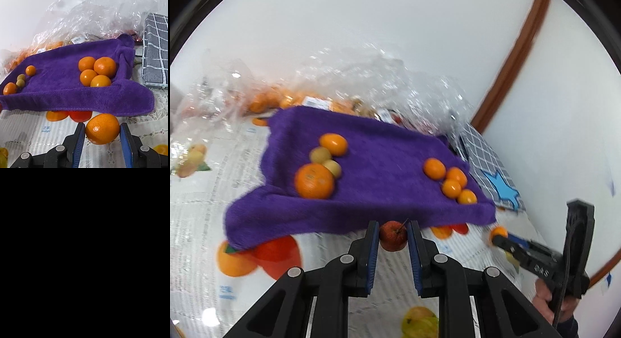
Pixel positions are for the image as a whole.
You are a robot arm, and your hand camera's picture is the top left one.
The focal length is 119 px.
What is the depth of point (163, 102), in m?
0.16
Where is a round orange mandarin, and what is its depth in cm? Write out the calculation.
Pixel: (102, 129)
Edges: (86, 135), (118, 122)
Size in the image = √((118 - 86)² + (135 - 122)²) = 35 px
Actual size ≈ 3.4 cm
Depth = focal length · actual size / size in the image = 119 · 3.4 / 35 = 11.6 cm
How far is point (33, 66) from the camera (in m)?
0.29
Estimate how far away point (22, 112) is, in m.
0.20
